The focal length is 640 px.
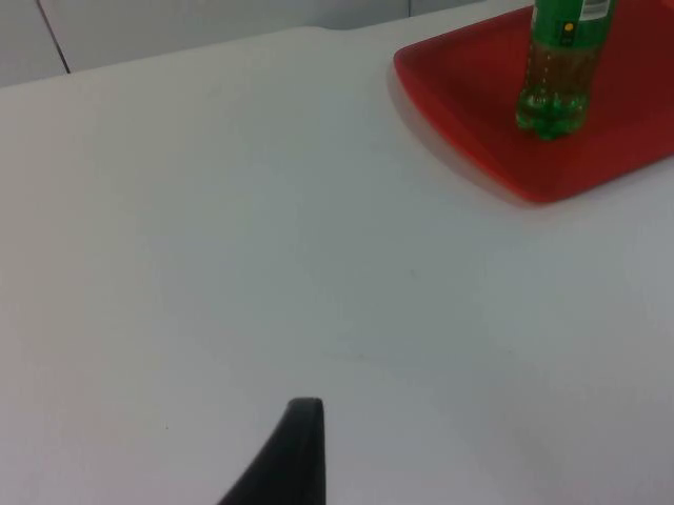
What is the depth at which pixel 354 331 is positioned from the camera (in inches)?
18.37

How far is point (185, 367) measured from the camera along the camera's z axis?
45.5cm

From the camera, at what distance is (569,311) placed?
18.46 inches

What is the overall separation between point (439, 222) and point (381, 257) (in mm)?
61

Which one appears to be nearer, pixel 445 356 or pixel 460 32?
pixel 445 356

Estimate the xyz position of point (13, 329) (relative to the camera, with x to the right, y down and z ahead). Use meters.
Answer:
(-0.243, 0.049, 0.484)

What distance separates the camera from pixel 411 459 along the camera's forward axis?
0.40m

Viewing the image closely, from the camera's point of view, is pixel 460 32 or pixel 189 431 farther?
pixel 460 32

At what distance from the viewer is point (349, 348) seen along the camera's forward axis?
458 mm

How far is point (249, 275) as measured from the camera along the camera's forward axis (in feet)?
1.66

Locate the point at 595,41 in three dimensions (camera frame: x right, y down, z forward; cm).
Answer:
(19.9, -17.4, 51.0)

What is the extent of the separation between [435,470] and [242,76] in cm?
46.2

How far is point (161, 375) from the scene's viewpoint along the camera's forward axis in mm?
452

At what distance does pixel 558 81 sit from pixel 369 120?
0.578ft

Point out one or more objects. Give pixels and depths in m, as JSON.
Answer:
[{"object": "tray", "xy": [473, 116], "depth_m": 0.609}]

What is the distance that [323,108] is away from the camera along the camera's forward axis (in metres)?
0.64

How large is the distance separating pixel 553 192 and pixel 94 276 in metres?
0.38

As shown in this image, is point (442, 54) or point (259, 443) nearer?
point (259, 443)
